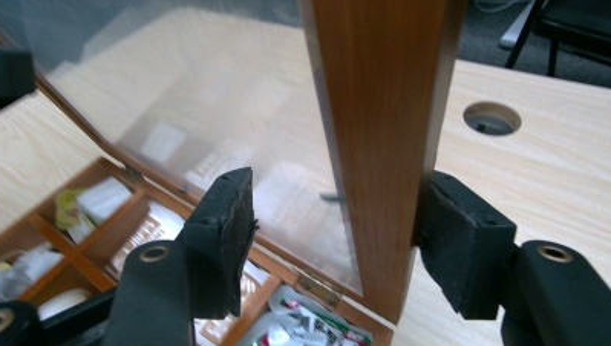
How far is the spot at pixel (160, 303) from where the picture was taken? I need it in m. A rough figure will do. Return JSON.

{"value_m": 0.05}

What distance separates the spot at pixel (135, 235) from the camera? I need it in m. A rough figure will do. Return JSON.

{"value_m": 0.24}

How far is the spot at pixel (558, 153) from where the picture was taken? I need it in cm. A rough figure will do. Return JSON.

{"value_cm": 28}

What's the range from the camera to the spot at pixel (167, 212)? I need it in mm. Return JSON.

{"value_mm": 237}

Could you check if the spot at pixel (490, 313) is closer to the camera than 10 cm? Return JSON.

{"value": true}

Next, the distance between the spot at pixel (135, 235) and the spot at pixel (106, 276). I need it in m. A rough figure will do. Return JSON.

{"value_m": 0.04}

